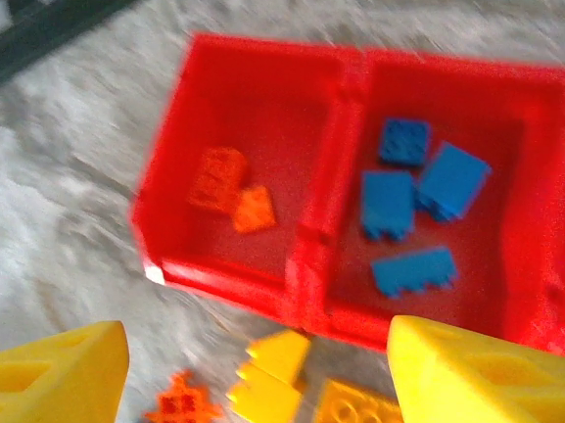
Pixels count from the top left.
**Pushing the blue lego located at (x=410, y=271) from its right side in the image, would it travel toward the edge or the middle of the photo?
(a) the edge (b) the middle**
b

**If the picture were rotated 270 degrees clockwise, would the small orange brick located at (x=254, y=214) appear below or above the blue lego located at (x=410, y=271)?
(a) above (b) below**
b

